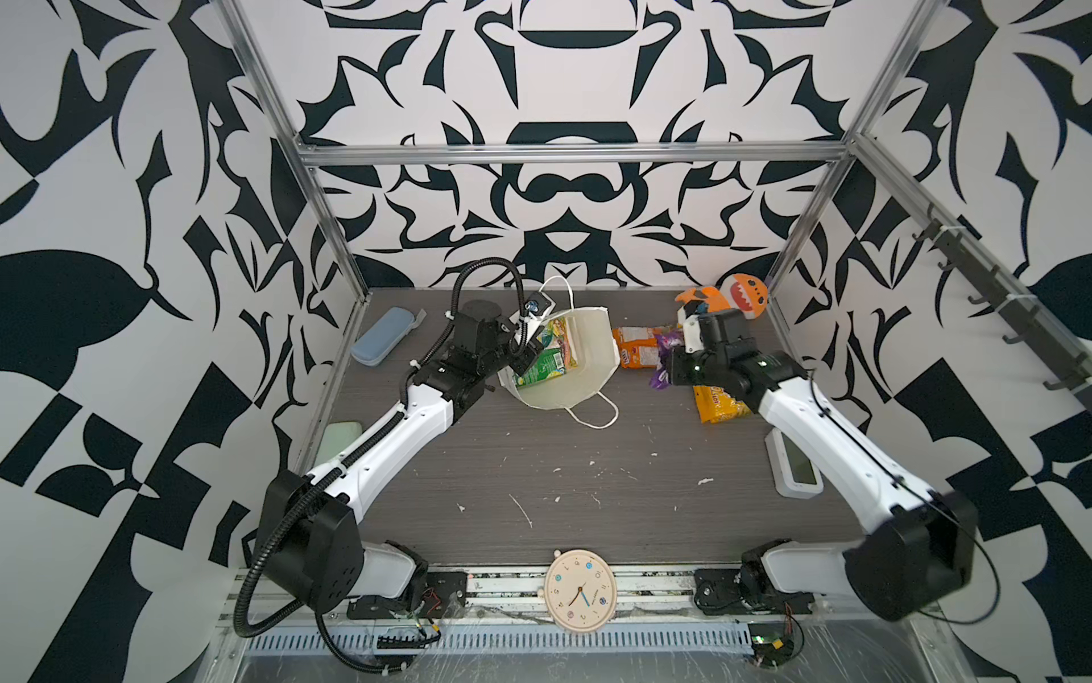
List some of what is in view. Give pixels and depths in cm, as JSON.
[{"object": "round wooden clock", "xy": [574, 578], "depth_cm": 74.9}]
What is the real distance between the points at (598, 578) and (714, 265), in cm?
87.2
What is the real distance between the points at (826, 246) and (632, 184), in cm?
48.9
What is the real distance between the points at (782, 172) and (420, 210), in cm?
87.5
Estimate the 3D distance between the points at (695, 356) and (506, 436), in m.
0.452
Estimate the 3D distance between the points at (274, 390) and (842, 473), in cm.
97.4
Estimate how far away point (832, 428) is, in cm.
49.1
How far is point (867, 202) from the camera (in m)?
0.891
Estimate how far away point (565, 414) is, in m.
0.784
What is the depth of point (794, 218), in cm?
110.6
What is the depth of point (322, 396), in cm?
107.9
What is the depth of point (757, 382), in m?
0.556
